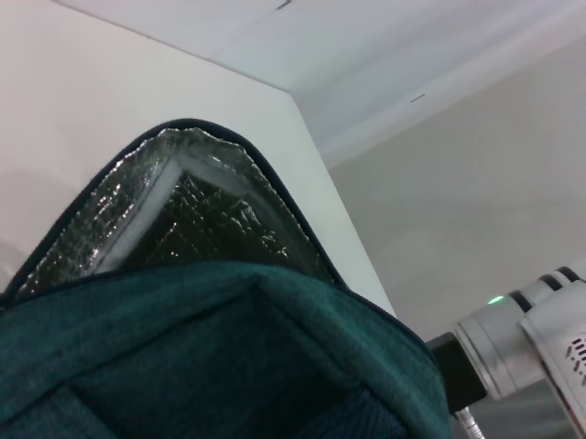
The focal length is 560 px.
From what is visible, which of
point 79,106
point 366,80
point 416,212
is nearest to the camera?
point 79,106

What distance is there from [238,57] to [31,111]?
340 mm

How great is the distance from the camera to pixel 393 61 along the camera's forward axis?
0.92 metres

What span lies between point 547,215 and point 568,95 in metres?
0.31

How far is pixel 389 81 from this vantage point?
102.5 cm

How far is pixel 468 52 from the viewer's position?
3.497ft

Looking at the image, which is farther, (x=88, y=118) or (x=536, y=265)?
(x=536, y=265)

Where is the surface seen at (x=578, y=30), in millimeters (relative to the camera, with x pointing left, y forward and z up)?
(-666, 1286, 438)

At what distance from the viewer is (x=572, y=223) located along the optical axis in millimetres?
1479

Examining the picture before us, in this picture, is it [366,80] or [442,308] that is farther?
[442,308]

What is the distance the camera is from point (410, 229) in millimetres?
1594

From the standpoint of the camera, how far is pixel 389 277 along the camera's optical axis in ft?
5.34

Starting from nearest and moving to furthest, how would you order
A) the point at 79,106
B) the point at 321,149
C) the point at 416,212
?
the point at 79,106 < the point at 321,149 < the point at 416,212

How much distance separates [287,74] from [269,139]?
11.9 cm

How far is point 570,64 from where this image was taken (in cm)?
144.0

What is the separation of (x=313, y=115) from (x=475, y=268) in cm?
77.5

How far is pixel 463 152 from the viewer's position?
60.29 inches

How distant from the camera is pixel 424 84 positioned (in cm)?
115.7

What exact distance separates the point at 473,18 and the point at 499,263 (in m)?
0.83

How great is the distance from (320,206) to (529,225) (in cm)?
93.7

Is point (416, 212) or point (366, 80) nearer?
point (366, 80)

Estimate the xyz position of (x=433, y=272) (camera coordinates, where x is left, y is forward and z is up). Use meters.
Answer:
(-0.416, 1.589, -0.144)

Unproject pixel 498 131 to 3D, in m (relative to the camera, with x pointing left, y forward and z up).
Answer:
(-0.565, 1.503, 0.242)
